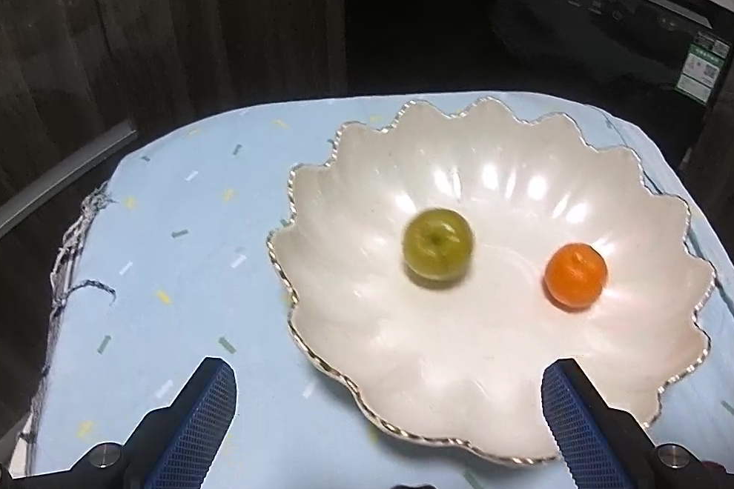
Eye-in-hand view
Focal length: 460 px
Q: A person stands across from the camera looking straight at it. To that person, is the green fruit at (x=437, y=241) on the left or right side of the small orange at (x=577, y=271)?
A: right
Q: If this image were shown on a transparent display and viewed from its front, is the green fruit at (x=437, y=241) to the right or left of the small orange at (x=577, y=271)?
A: left
